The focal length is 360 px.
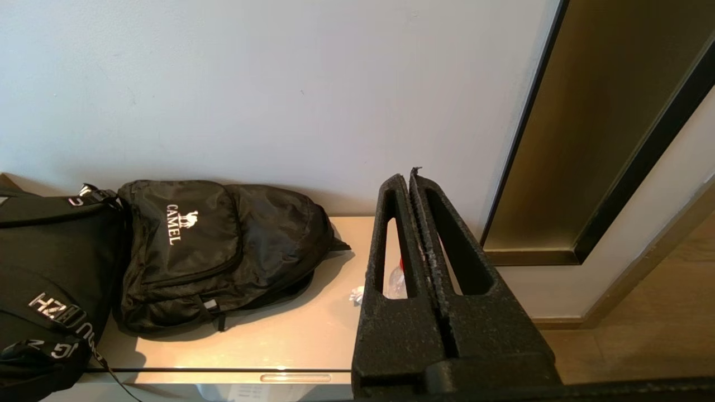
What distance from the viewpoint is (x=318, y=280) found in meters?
0.759

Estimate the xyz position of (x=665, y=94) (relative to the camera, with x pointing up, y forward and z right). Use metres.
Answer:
(0.204, 0.665, 0.571)

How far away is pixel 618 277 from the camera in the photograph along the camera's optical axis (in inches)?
50.72

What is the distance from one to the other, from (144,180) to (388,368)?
0.876m

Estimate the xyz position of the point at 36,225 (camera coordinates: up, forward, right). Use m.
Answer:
(-0.038, 0.624, -0.566)

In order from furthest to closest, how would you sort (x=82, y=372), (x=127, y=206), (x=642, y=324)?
1. (x=642, y=324)
2. (x=127, y=206)
3. (x=82, y=372)

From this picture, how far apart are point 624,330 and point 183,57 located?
2.016 meters

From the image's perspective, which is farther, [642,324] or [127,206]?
[642,324]

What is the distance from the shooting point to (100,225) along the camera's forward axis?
2.293 feet

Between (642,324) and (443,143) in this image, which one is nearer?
(443,143)

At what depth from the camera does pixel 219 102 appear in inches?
25.86

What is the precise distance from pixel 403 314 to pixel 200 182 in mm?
782

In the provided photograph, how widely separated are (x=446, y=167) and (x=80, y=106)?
0.724 m

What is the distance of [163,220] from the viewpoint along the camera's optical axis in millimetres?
694

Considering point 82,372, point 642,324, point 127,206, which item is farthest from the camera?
point 642,324

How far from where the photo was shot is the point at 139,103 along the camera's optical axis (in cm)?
65.9

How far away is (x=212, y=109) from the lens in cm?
67.0

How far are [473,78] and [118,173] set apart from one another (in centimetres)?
77.0

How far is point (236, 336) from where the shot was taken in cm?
68.8

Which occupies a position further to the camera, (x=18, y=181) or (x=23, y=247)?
(x=18, y=181)

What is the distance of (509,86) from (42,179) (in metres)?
1.016

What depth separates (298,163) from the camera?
0.772 m

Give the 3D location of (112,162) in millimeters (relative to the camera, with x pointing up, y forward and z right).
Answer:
(89, 771, -534)
